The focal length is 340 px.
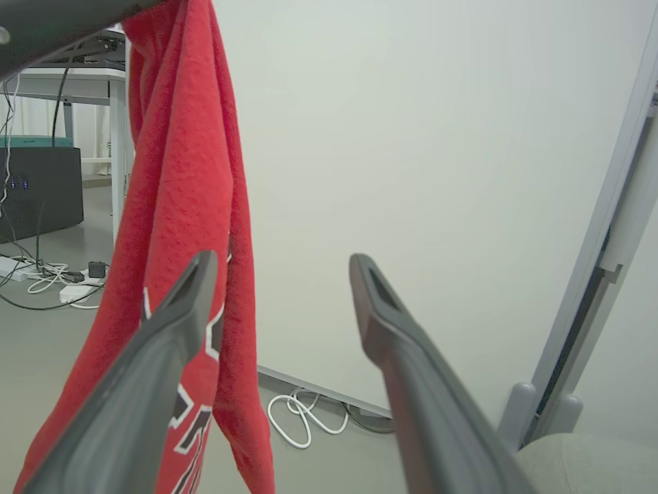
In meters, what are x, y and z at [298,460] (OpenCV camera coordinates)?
(-0.065, 0.454, 0.704)

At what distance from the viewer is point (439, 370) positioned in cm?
6.9

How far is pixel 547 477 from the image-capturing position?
0.391 m

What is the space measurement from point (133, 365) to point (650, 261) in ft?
2.545

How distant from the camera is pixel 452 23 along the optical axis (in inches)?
22.68

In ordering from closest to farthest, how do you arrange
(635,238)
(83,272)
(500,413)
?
(635,238) < (500,413) < (83,272)

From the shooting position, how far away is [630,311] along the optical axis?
622 mm

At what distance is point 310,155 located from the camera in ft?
2.255

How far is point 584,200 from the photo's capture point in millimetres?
599

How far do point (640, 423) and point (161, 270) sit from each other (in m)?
0.900

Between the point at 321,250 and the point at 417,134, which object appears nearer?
the point at 417,134

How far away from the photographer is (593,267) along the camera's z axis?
2.046 ft

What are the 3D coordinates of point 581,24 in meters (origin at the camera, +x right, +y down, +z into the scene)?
(0.386, -0.341, 0.537)

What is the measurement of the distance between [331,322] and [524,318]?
0.374 m

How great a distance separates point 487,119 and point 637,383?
1.792 feet

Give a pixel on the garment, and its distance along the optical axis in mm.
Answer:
[178, 178], 121 mm

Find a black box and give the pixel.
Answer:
[34, 199]

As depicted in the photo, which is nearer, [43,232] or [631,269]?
[631,269]

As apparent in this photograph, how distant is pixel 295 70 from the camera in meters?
0.653
